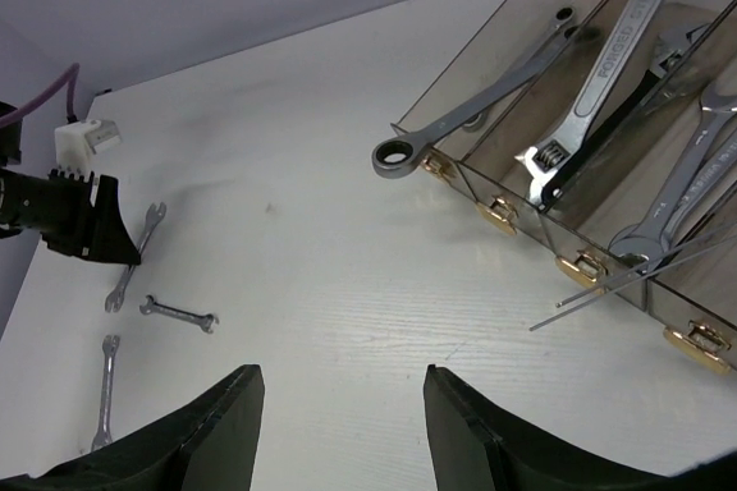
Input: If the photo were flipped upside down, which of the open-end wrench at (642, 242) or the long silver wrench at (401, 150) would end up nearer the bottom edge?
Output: The long silver wrench
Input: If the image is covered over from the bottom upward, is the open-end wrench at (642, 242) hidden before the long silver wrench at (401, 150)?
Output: Yes
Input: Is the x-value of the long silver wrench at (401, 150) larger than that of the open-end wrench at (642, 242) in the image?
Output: No
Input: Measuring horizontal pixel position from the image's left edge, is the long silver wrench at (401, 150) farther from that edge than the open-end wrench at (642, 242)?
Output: No
